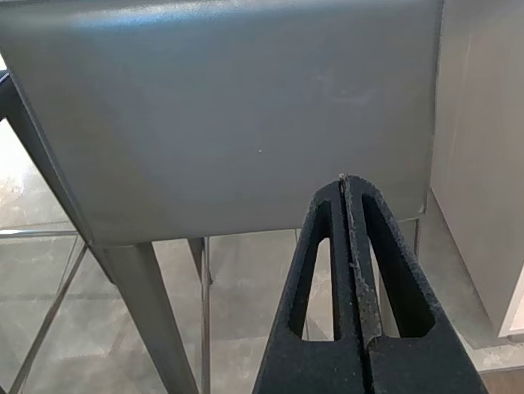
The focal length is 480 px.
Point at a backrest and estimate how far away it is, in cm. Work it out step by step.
Pixel: (224, 92)
Opposite edges: (34, 124), (434, 92)
Size in the image = √((434 − 34)² + (124 − 92)²) = 401 px
Real size ≈ 35.6 cm
Depth = focal length × real size ÷ size in the image = 480 × 35.6 ÷ 401 = 42.6 cm
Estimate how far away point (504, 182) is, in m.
0.778
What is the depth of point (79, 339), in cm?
105.5
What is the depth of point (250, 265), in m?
1.174
